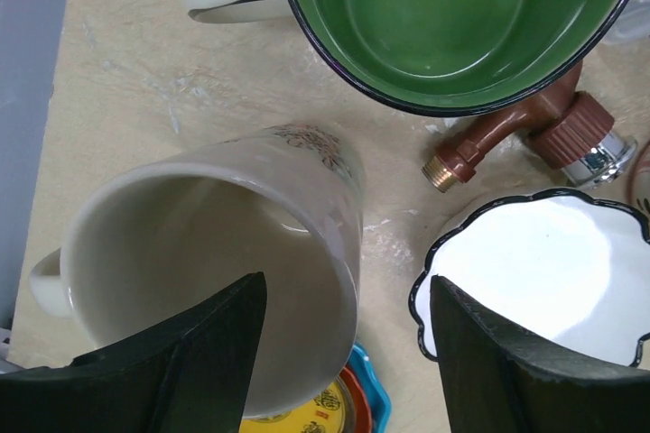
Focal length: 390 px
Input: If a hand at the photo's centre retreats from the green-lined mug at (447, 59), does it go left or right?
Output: left
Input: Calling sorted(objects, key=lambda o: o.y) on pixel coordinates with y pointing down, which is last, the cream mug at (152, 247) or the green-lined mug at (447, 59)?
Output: the cream mug
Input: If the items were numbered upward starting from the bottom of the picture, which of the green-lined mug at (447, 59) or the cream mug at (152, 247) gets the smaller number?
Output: the cream mug
